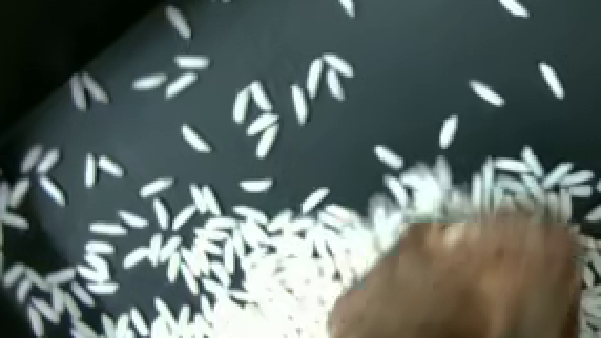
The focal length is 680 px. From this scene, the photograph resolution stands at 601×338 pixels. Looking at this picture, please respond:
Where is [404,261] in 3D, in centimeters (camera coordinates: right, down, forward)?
(1.9, 1.7, 12.2)

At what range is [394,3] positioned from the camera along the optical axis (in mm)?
125

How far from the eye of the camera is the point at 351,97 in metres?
0.129

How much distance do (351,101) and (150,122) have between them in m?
0.039

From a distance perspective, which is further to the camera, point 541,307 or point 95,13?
point 95,13

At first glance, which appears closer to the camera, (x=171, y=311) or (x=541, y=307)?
(x=541, y=307)

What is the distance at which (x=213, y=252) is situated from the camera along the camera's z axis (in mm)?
140

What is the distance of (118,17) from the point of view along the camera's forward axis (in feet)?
0.438

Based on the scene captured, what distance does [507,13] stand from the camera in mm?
119

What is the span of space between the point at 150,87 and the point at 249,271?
4.0cm

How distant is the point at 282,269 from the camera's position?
136mm

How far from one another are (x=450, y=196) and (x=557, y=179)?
0.020m

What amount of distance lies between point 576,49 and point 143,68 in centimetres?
8.1

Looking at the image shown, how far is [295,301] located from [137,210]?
36mm

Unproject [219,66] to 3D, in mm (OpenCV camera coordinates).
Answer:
(-14, -19, 134)

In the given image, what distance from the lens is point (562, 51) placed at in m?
0.118

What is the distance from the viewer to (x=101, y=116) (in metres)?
0.141

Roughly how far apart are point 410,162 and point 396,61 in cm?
1.9

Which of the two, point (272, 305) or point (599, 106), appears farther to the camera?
point (272, 305)

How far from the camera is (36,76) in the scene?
0.136 m

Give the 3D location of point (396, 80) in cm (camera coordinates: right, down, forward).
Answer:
(1.8, -1.6, 12.6)
